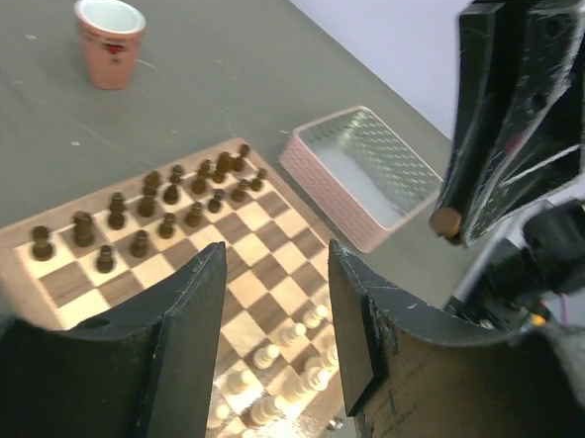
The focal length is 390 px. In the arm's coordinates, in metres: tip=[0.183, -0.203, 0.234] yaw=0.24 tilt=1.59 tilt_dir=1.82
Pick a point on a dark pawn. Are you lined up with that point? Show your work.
Dark pawn: pixel (43, 249)
Spot straight below the gripper: (178, 395)
Offset right in the picture ≈ -0.127 m
Offset up in the picture ≈ 0.082 m
Picture right, in the arm's axes = (cos(yaw), sin(yaw)) = (cos(0.24), sin(0.24)) = (0.971, 0.238)
Picture up, in the arm's axes = (-sin(yaw), cos(yaw)) = (-0.238, 0.971)
Move = offset right × picture right + offset up × picture up = -0.127 × (0.971, 0.238) + 0.082 × (-0.238, 0.971) = (-0.143, 0.049) m
New position = tip + move = (0.183, -0.203) + (-0.143, 0.049) = (0.040, -0.154) m
Distance to move = √((-0.143)² + 0.049²) = 0.151 m
Lined up (within 0.02 m)? 0.151 ≥ 0.02, so no
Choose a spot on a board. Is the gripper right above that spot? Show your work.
Board: pixel (273, 234)
Spot straight below the gripper: (178, 395)
Offset right in the picture ≈ 0.068 m
Offset up in the picture ≈ 0.157 m
Picture right, in the arm's axes = (cos(yaw), sin(yaw)) = (cos(0.24), sin(0.24)) = (0.971, 0.238)
Picture up, in the arm's axes = (-sin(yaw), cos(yaw)) = (-0.238, 0.971)
Move = offset right × picture right + offset up × picture up = 0.068 × (0.971, 0.238) + 0.157 × (-0.238, 0.971) = (0.029, 0.169) m
New position = tip + move = (0.183, -0.203) + (0.029, 0.169) = (0.212, -0.034) m
Distance to move = √(0.029² + 0.169²) = 0.171 m
Lined up (within 0.02 m)? 0.171 ≥ 0.02, so no
